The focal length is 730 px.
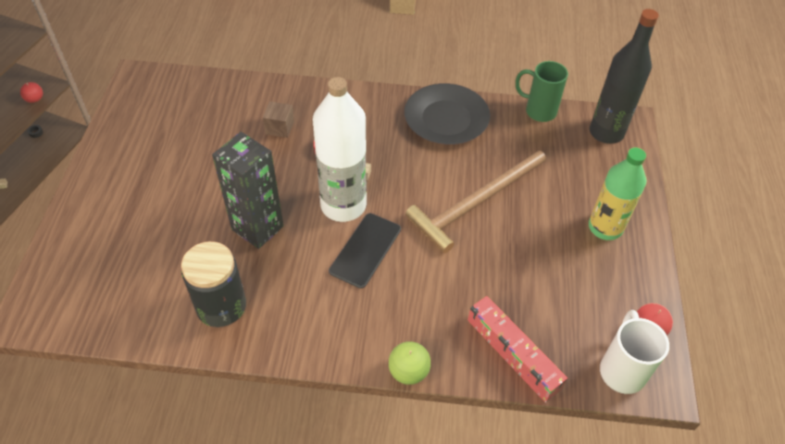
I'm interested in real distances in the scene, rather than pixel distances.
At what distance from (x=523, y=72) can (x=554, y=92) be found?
0.080 metres

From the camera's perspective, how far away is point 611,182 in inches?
50.55

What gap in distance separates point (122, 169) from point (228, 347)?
1.538ft

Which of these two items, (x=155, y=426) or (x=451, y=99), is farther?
(x=155, y=426)

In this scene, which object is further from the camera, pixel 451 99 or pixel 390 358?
pixel 451 99

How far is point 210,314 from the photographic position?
121.5cm

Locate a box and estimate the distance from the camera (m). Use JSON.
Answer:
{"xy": [517, 349], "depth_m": 1.195}

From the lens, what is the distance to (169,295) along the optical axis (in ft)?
4.244

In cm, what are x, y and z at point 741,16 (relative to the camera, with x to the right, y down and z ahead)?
(149.6, -88.4, 315.2)

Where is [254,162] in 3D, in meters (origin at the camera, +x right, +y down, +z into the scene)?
(-0.226, -0.098, 1.202)

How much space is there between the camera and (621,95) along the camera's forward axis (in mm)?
1429

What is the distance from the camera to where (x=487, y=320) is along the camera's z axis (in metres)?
1.226

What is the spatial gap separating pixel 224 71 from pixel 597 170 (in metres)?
0.839

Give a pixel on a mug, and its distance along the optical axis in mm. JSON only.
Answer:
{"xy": [543, 91], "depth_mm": 1503}

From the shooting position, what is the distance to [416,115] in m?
1.559

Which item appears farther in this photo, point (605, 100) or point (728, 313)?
point (728, 313)

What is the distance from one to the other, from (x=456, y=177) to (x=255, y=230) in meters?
0.419

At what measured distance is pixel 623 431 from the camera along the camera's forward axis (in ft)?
6.677

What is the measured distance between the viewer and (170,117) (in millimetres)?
1552
